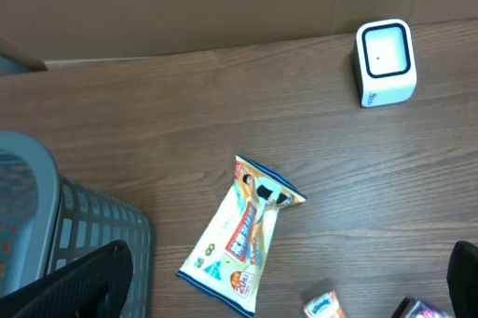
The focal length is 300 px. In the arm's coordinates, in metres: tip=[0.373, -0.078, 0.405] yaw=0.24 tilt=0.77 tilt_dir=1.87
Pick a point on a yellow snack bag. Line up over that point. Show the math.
Yellow snack bag: at (222, 268)
Going straight down, the gripper lands at: (296, 250)
Offset right in the picture ~ -0.113 m
Offset up in the picture ~ -0.027 m
Picture right, in the arm's axes = (cos(yaw), sin(yaw)) = (cos(0.24), sin(0.24)) = (0.971, 0.238)
Picture up, in the arm's axes = (-sin(yaw), cos(yaw)) = (-0.238, 0.971)
Move = offset right * picture right + offset up * picture up = -0.113 * (0.971, 0.238) + (-0.027) * (-0.238, 0.971) = (-0.103, -0.053) m
New position = tip + move = (0.373, -0.078) + (-0.103, -0.053) = (0.270, -0.131) m
Length of the move = sqrt((-0.103)**2 + (-0.053)**2) = 0.116 m
Lined up before the move (within 0.02 m)? 0.116 >= 0.02, so no
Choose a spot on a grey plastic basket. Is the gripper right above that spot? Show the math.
Grey plastic basket: at (52, 219)
Going straight down, the gripper lands at: (296, 250)
Offset right in the picture ~ -0.198 m
Offset up in the picture ~ 0.023 m
Picture right, in the arm's axes = (cos(yaw), sin(yaw)) = (cos(0.24), sin(0.24)) = (0.971, 0.238)
Picture up, in the arm's axes = (-sin(yaw), cos(yaw)) = (-0.238, 0.971)
Move = offset right * picture right + offset up * picture up = -0.198 * (0.971, 0.238) + 0.023 * (-0.238, 0.971) = (-0.198, -0.025) m
New position = tip + move = (0.373, -0.078) + (-0.198, -0.025) = (0.175, -0.103) m
Length of the move = sqrt((-0.198)**2 + (-0.025)**2) = 0.200 m
Lined up (within 0.02 m)? 0.200 >= 0.02, so no
